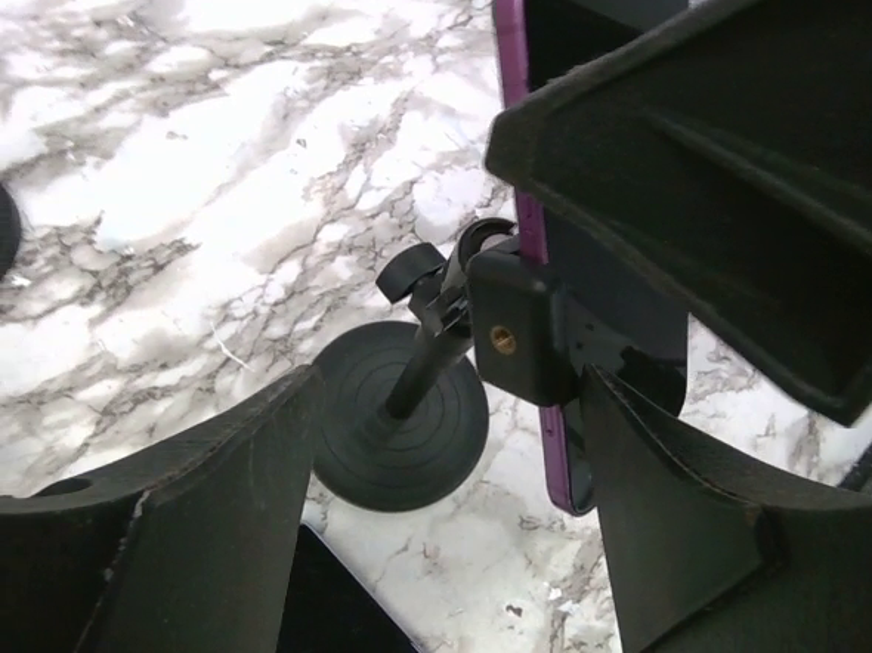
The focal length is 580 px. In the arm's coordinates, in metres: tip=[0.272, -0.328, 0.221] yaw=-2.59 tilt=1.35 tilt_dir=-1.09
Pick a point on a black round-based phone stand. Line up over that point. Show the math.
Black round-based phone stand: at (386, 464)
Spot straight below the gripper: (370, 493)
Gap right in the image ≈ 0.007 m
Gap up in the image ≈ 0.016 m
Image right, in the arm's axes = (cos(yaw), sin(yaw)) = (cos(-2.59), sin(-2.59)) = (-0.852, -0.524)
Image up, in the arm's axes = (-sin(yaw), cos(yaw)) = (0.524, -0.852)
Move = gap right · image right + gap up · image up = 0.007 · (-0.852, -0.524) + 0.016 · (0.524, -0.852) = (0.002, -0.017) m
New position = tip + move = (0.272, -0.328) + (0.002, -0.017) = (0.274, -0.345) m
Distance to move = √(0.002² + (-0.017)²) = 0.017 m
Lined up before moving (within 0.02 m)? 0.017 < 0.02, so yes
